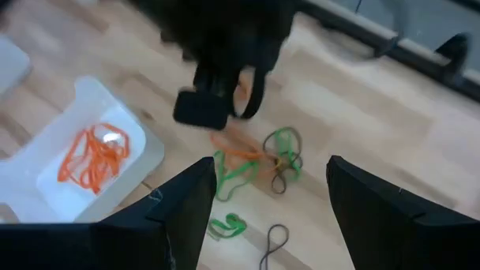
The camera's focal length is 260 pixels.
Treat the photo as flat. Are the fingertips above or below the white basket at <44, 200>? above
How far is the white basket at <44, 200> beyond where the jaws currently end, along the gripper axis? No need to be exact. 21cm
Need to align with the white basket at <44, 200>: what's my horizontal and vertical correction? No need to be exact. 31cm to the left, 17cm down
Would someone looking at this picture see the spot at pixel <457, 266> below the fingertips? yes
